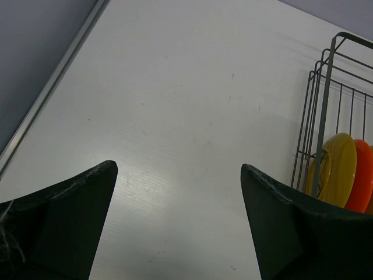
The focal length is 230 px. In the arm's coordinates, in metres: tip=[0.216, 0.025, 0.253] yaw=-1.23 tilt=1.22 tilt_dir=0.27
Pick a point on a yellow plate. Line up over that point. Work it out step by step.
Yellow plate: pixel (338, 169)
Where the gripper would land: (155, 199)
Offset right in the image: about 0.240 m
Offset up in the image: about 0.034 m
Image right, in the arm's axes = (cos(yaw), sin(yaw)) = (cos(-1.23), sin(-1.23)) = (0.334, -0.942)
Image up, in the arm's axes = (-sin(yaw), cos(yaw)) = (0.942, 0.334)
Move = offset right * image right + offset up * image up = 0.240 * (0.334, -0.942) + 0.034 * (0.942, 0.334) = (0.112, -0.215) m
Target = tip + move = (0.216, 0.025) + (0.112, -0.215) = (0.328, -0.190) m
Length of the move = sqrt(0.112^2 + (-0.215)^2) = 0.242 m
Lined up before the move (within 0.02 m)? 0.242 >= 0.02, so no
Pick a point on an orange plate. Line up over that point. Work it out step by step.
Orange plate: pixel (361, 175)
Where the gripper would land: (155, 199)
Offset right in the image: about 0.260 m
Offset up in the image: about 0.024 m
Image right, in the arm's axes = (cos(yaw), sin(yaw)) = (cos(-1.23), sin(-1.23)) = (0.334, -0.942)
Image up, in the arm's axes = (-sin(yaw), cos(yaw)) = (0.942, 0.334)
Move = offset right * image right + offset up * image up = 0.260 * (0.334, -0.942) + 0.024 * (0.942, 0.334) = (0.109, -0.237) m
Target = tip + move = (0.216, 0.025) + (0.109, -0.237) = (0.325, -0.212) m
Length of the move = sqrt(0.109^2 + (-0.237)^2) = 0.261 m
Lined up before the move (within 0.02 m)? 0.261 >= 0.02, so no
